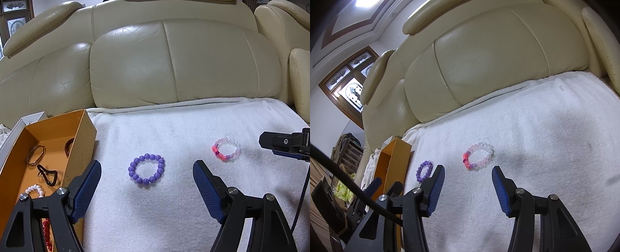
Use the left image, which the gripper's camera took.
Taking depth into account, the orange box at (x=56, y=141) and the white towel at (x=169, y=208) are 28.4cm apart.
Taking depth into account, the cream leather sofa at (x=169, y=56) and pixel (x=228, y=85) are 17.8cm apart.
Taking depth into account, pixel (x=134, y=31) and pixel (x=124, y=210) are 44.1cm apart.
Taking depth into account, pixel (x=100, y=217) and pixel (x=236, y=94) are 42.9cm apart.
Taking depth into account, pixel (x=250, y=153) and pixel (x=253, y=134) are 5.8cm apart.
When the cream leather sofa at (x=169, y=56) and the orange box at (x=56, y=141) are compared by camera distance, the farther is the cream leather sofa.
